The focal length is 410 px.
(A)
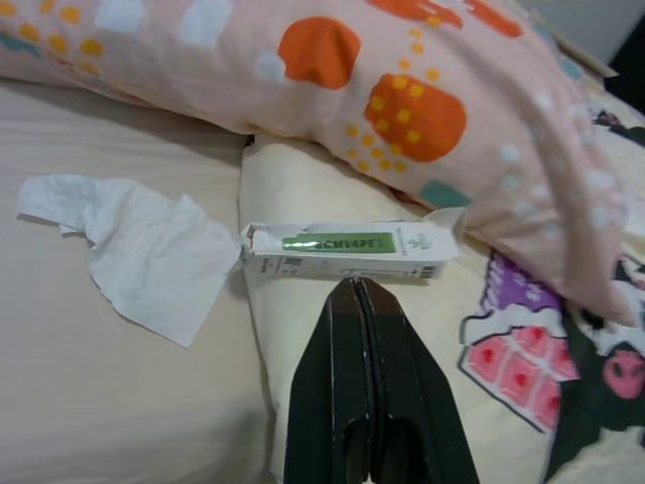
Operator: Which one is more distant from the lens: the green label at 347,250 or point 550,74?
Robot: Point 550,74
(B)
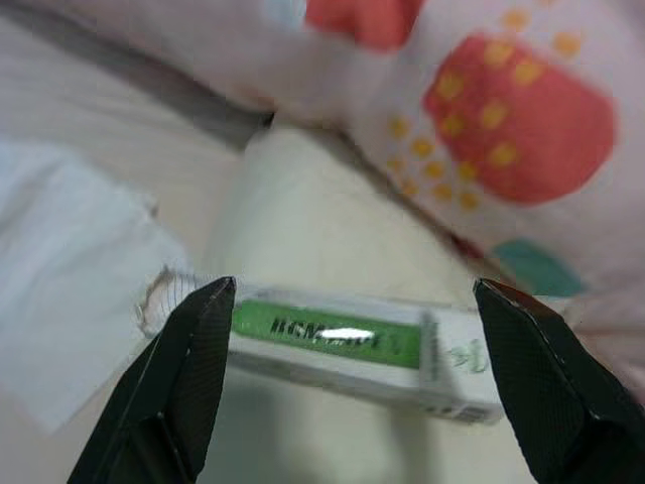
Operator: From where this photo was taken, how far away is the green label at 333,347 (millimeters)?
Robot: 148 millimetres
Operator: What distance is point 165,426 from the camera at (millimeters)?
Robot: 68 millimetres
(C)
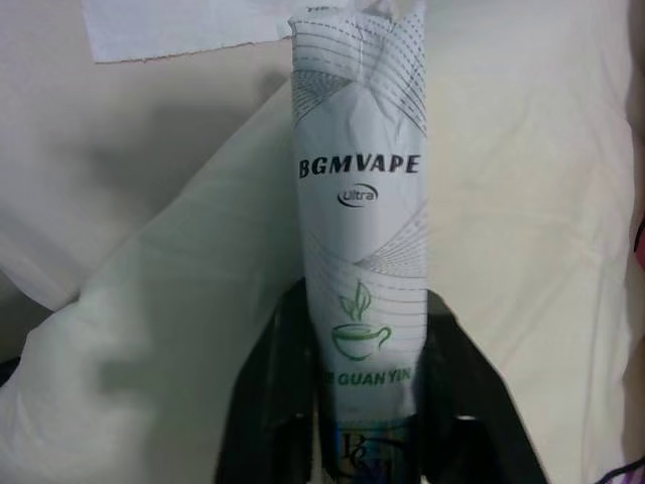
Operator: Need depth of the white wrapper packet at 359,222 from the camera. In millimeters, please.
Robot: 71 millimetres
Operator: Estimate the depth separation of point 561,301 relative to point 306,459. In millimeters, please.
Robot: 66 millimetres
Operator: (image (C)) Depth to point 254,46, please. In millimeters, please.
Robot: 151 millimetres
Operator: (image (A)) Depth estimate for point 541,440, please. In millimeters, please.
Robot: 273 millimetres
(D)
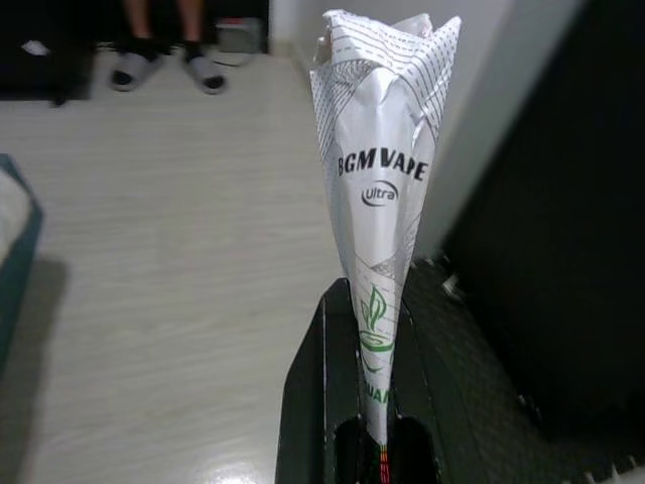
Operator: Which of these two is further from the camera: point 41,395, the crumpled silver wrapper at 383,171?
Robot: Point 41,395
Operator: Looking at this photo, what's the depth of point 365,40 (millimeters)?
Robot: 71 millimetres
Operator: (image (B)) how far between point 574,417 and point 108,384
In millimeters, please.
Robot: 179 millimetres
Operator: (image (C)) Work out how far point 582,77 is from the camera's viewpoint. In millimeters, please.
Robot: 141 millimetres
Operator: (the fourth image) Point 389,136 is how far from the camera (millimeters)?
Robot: 67 millimetres
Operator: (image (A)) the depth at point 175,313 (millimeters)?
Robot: 279 millimetres
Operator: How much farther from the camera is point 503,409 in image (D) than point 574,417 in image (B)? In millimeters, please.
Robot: 751 millimetres
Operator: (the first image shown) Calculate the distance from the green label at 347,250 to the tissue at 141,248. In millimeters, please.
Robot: 148 millimetres
